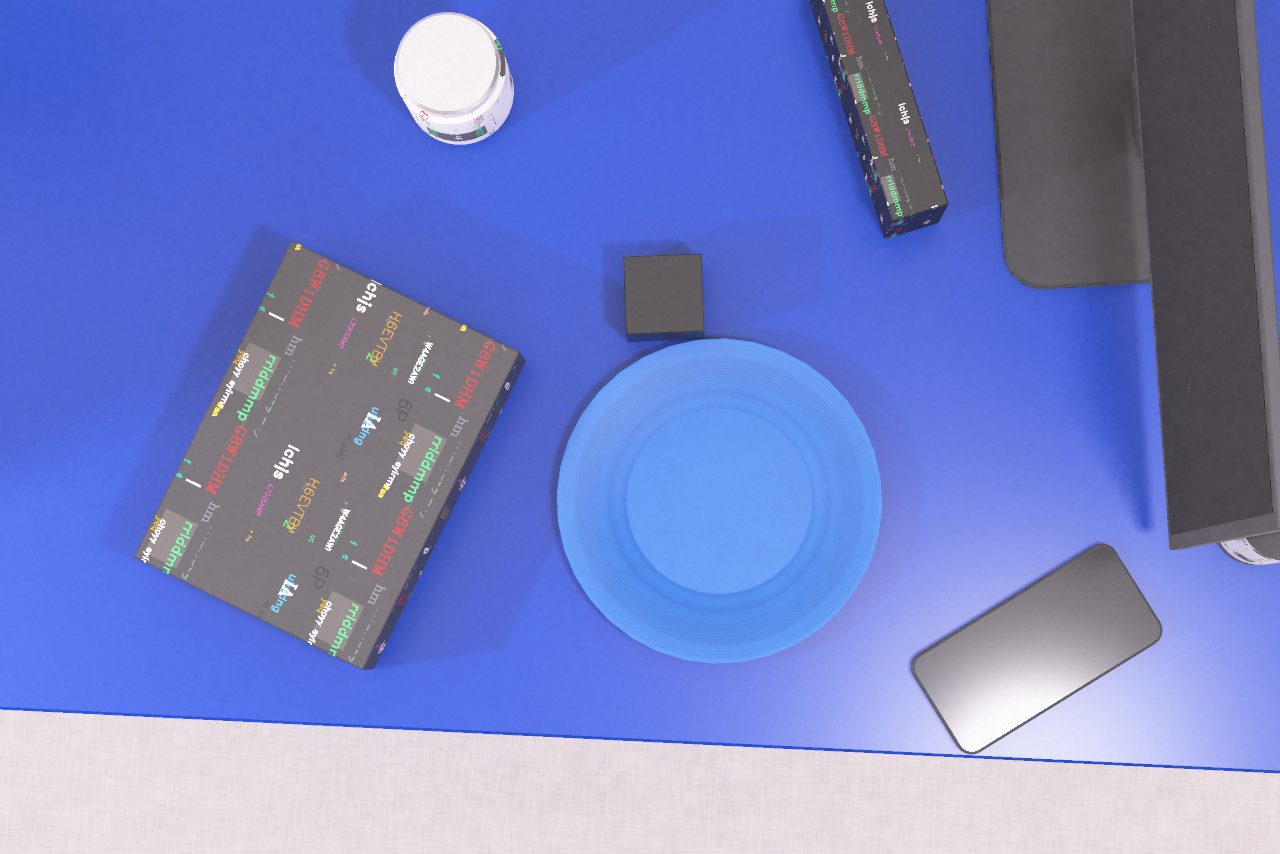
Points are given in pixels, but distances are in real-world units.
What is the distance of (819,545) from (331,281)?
1.176 ft

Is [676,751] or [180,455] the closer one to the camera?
[180,455]

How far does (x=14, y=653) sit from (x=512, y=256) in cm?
41.8

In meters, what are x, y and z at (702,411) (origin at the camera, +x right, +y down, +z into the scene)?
(0.041, -0.010, 1.953)

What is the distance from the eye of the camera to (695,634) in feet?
6.345

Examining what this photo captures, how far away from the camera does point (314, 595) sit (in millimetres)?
1887

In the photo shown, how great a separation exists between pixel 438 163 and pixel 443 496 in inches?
9.20

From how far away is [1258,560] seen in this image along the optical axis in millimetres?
1880

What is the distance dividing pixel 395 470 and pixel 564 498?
11.8 cm

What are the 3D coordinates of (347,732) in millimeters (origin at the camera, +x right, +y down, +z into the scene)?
(-283, 295, 2885)

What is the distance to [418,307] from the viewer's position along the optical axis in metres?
1.898

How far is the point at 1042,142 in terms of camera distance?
1954mm

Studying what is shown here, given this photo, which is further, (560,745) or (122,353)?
(560,745)

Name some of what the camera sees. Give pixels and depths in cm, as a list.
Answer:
- box (331, 457): 189.3 cm
- block (663, 297): 191.2 cm

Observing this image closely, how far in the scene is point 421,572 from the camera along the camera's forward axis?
1951 millimetres

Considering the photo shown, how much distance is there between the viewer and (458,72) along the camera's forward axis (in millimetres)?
1871

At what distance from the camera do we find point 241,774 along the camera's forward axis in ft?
9.464
